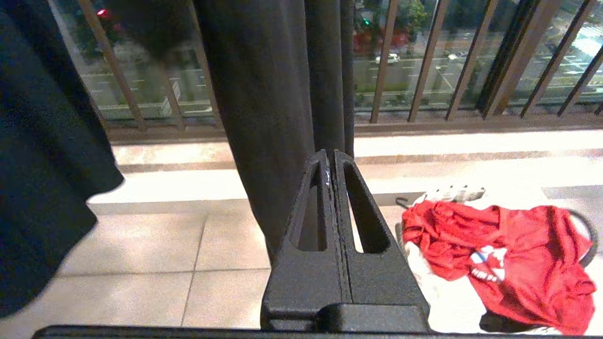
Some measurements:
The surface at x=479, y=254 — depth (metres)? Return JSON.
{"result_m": 0.613}

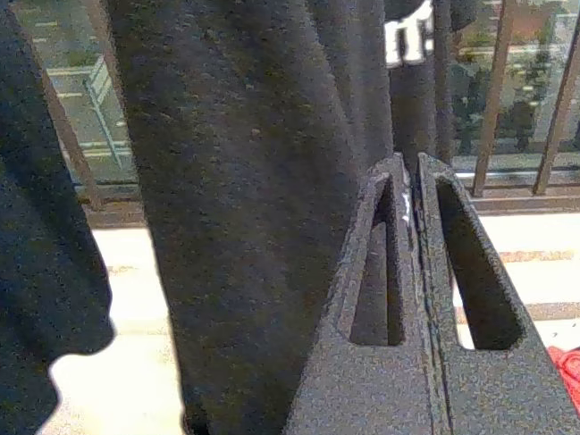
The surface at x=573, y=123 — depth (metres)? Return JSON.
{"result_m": 1.052}

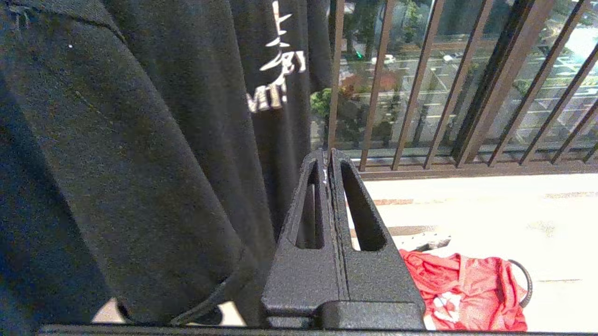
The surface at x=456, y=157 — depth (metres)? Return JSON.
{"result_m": 1.183}

